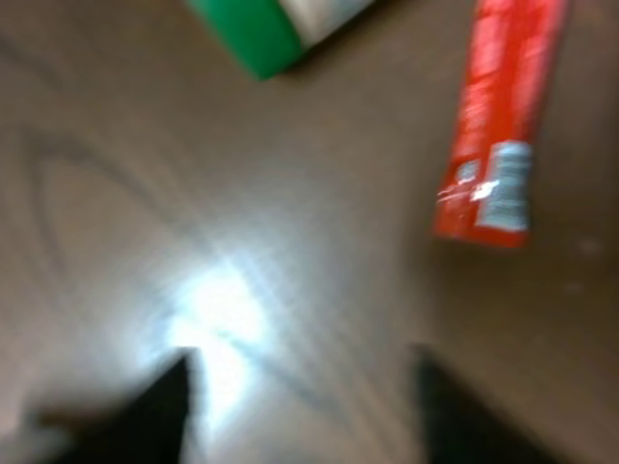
Comparing point <32, 333> with point <361, 413>, the nearer to the camera is point <361, 413>.
Looking through the camera, point <241, 444> is about 20.0 centimeters away.
Looking through the camera, point <395, 335> is about 18.5 centimeters away.
Ranking point <9, 61> and point <583, 96> by depth, the farther comes out as point <9, 61>.
The depth of point <524, 263> is 17.5 centimeters.
A string stretched from point <361, 413> to point <9, 61> would measure 25.9 centimeters.
The segment joining point <32, 333> and point <395, 335> has a length of 19.2 centimeters.
Measured point to point, point <583, 96> and point <524, 263> are 7.1 centimeters apart.
